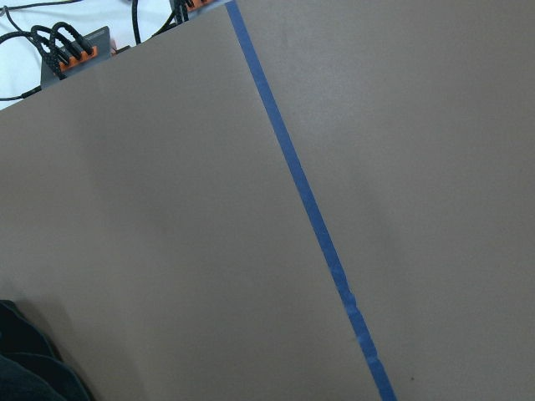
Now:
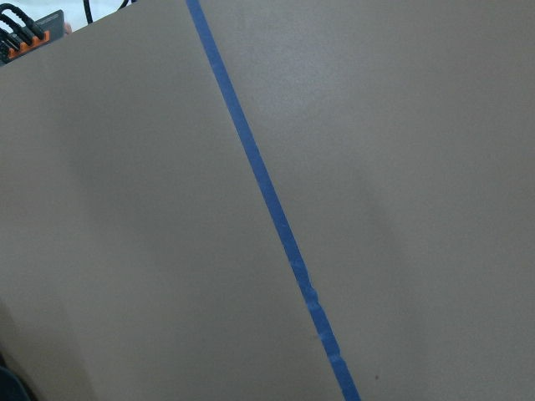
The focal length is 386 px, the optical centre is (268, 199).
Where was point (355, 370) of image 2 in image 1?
[392, 371]
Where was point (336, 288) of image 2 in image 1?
[373, 294]
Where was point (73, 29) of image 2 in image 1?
[119, 45]
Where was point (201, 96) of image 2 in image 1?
[246, 111]
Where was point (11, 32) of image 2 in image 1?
[61, 46]
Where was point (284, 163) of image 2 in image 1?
[324, 175]
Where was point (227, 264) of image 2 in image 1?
[270, 269]
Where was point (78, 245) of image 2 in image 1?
[130, 248]
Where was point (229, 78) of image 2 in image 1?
[272, 94]
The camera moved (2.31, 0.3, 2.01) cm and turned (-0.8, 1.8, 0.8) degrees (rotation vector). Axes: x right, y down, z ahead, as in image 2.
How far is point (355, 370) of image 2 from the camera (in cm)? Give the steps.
Match in image 1: (392, 371)
Lens distortion: small
Corrected for the turn = (392, 371) rotated by (0.8, -1.8, -0.8) degrees = (380, 361)
Shift in x = 380 − 355 = 25 px
Pixels from centre = 380 − 268 = 112 px
Depth = (focal length × move right − pixels from centre × move ahead) ÷ shift = (386 × 2.31 − 112 × 2.01) ÷ 25 = (891.66 − 225.12) ÷ 25 = 666.54 ÷ 25 = 26.7 cm
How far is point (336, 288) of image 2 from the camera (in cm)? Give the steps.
Match in image 1: (373, 294)
Lens distortion: small
Corrected for the turn = (373, 294) rotated by (0.8, -1.8, -0.8) degrees = (361, 286)
Shift in x = 361 − 336 = 25 px
Pixels from centre = 361 − 268 = 93 px
Depth = (focal length × move right − pixels from centre × move ahead) ÷ shift = (386 × 2.31 − 93 × 2.01) ÷ 25 = (891.66 − 186.93) ÷ 25 = 704.73 ÷ 25 = 28.2 cm
